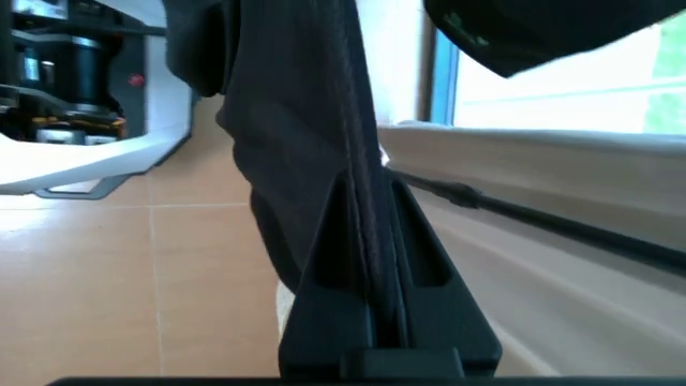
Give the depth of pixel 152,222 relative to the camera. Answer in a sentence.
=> Pixel 152,222 sits about 111.4 cm away.
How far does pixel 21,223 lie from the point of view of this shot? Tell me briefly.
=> 101.4 cm from the camera.
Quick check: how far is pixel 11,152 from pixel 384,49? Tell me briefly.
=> Close to 106.4 cm.
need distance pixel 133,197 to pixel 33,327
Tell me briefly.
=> Somewhere around 52.0 cm.
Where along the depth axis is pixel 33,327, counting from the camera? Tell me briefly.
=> Roughly 107.7 cm.
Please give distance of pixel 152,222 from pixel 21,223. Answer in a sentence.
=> I get 35.7 cm.
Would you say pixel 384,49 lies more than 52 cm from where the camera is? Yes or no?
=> yes
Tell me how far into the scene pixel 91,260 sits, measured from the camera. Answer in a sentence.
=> I'd say 108.7 cm.
